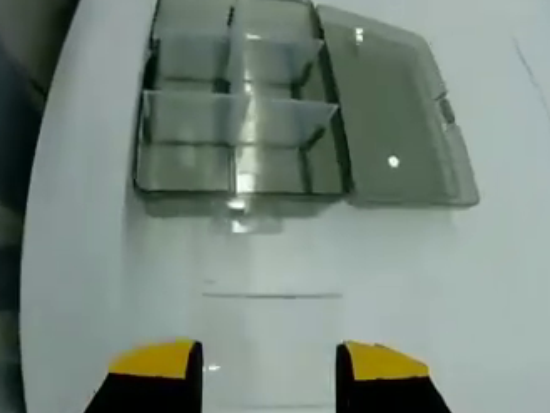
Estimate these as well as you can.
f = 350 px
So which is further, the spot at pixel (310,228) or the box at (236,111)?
That's the spot at pixel (310,228).
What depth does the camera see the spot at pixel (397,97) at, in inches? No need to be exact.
Depth: 10 inches.
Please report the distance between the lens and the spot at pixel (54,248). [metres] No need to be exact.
Estimated at 0.18 metres.
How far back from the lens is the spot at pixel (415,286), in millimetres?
The depth is 233 millimetres.
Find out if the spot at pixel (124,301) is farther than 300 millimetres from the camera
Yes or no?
No.
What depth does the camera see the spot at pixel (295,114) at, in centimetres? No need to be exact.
Its depth is about 20 centimetres.
